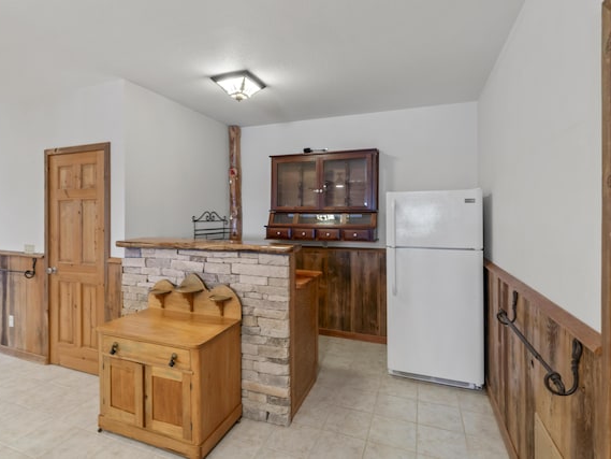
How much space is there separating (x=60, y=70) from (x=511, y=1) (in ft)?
10.6

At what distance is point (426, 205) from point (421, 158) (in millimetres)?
1127

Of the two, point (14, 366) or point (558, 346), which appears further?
point (14, 366)

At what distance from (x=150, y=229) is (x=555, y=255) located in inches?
119

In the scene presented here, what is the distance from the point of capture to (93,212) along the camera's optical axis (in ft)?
9.54

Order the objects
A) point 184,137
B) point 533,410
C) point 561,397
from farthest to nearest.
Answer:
point 184,137 > point 533,410 > point 561,397

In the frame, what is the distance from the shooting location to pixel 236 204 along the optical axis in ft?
14.3

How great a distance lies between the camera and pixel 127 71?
2.63m

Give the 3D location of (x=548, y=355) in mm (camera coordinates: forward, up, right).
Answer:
(1469, -551, 1060)

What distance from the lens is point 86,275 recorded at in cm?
296

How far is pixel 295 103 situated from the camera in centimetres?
348

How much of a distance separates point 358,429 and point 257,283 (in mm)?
1220

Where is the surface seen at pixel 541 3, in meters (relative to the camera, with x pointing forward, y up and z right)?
(1.63, 1.10, 1.15)

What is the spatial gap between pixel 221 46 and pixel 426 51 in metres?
1.49

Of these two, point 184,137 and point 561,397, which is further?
point 184,137

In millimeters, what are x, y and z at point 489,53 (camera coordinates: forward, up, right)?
(2460, 1300, 1351)

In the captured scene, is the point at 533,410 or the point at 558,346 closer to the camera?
the point at 558,346

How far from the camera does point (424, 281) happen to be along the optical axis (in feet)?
9.27

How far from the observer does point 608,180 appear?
1003mm

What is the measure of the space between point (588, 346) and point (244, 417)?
210cm

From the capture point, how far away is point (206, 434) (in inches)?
76.9

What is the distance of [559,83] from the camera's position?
1409 millimetres

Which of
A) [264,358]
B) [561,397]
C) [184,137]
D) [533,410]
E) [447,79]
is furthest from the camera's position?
[184,137]
